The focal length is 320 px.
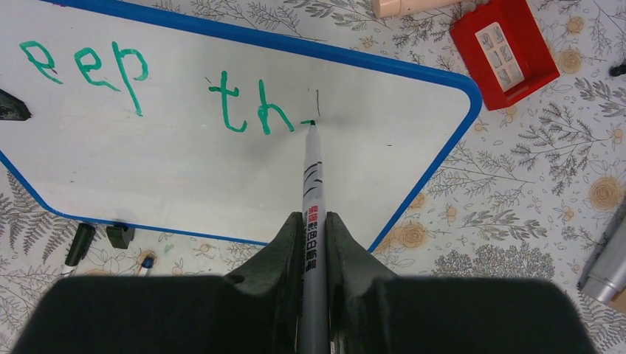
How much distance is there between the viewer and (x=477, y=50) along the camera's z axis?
315mm

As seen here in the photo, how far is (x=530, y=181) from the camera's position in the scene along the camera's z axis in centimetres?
36.1

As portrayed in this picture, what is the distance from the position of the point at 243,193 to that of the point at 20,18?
15.6 centimetres

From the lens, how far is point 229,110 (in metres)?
0.181

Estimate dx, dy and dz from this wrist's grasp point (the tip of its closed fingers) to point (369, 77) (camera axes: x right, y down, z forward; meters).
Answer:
(0.028, -0.070, 0.011)

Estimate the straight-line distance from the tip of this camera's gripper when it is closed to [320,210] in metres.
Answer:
0.019

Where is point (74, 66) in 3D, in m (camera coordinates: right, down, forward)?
(-0.123, -0.058, 0.160)

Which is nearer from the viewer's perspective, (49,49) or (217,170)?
(49,49)

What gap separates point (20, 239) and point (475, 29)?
1.655 ft

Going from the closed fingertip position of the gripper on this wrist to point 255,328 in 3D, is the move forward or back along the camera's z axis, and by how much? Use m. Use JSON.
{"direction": "back", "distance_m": 0.099}

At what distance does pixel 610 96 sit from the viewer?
0.363 meters

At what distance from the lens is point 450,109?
17.5cm

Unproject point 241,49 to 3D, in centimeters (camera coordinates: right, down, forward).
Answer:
(-3.5, -6.2, 15.1)

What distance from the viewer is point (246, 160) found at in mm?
217

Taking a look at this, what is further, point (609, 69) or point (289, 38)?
point (609, 69)

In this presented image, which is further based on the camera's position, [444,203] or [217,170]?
[444,203]

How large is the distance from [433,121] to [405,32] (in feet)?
0.637

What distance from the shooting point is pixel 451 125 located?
18.3 centimetres

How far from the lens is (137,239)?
0.319m

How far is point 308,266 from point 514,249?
0.353 metres

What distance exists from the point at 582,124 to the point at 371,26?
0.269m

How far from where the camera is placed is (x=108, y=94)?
174 millimetres

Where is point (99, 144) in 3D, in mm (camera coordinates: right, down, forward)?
(-142, -24, 208)

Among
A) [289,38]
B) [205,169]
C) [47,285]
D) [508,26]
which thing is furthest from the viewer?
[508,26]

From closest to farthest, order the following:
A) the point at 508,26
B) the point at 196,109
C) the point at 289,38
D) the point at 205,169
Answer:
1. the point at 289,38
2. the point at 196,109
3. the point at 205,169
4. the point at 508,26

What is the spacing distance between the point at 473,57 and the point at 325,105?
0.232 m

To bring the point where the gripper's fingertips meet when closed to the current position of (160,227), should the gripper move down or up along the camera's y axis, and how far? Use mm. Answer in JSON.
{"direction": "down", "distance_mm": 25}
